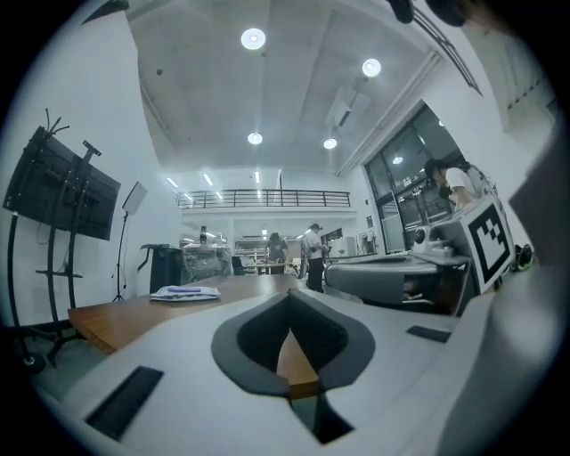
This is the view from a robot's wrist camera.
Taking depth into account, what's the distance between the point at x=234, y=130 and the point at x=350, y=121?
About 456cm.
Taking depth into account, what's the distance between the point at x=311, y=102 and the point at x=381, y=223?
About 533cm.
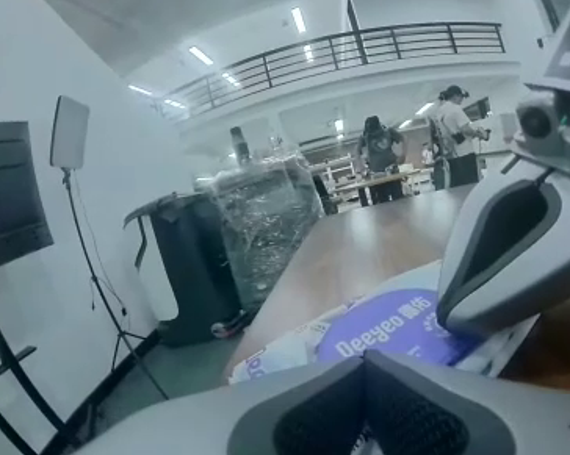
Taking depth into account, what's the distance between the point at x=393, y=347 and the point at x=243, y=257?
About 125cm.
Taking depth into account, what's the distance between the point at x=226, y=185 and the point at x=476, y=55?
About 568cm.
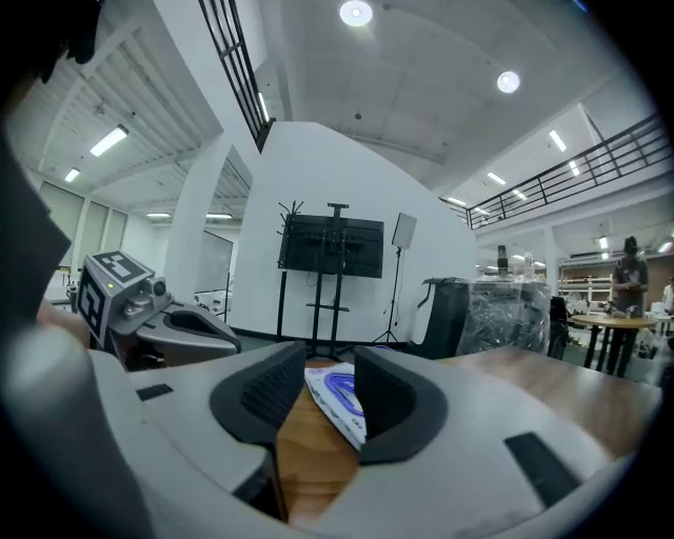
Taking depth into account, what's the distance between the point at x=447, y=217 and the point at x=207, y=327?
About 313cm.
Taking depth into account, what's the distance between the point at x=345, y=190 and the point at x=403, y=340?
About 233cm.
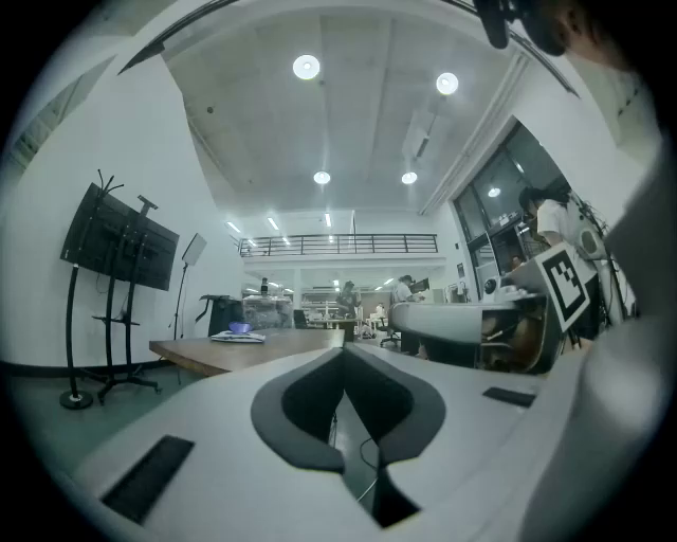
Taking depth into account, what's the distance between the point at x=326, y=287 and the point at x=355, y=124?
About 581cm.
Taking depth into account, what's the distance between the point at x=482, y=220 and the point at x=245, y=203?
About 904cm.
